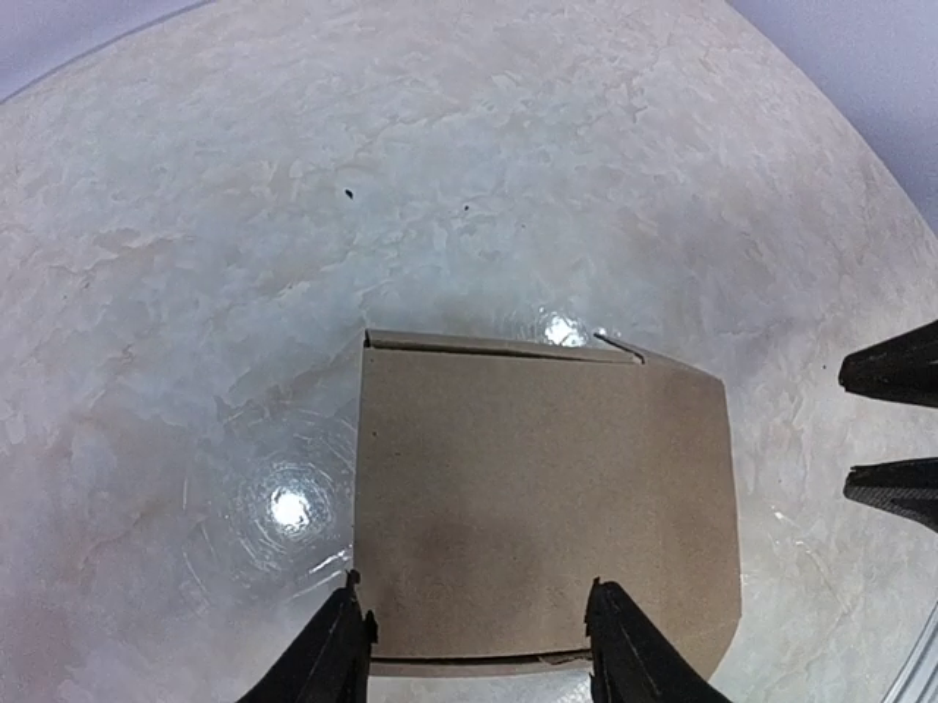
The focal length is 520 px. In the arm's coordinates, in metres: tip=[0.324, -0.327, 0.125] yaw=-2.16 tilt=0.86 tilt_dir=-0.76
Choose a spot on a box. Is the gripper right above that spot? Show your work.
Box: at (529, 472)
Spot straight below the gripper: (439, 589)
Offset right in the image ≈ 0.030 m
Offset up in the image ≈ 0.037 m
Image right, in the arm's axes = (cos(yaw), sin(yaw)) = (cos(-2.16), sin(-2.16)) = (-0.556, -0.831)
Image up, in the arm's axes = (-sin(yaw), cos(yaw)) = (0.831, -0.556)
Move = offset right × image right + offset up × image up = 0.030 × (-0.556, -0.831) + 0.037 × (0.831, -0.556) = (0.014, -0.046) m
New position = tip + move = (0.324, -0.327) + (0.014, -0.046) = (0.338, -0.373) m
Distance to move = √(0.014² + (-0.046)²) = 0.048 m
Lined up (within 0.02 m)? 0.048 ≥ 0.02, so no
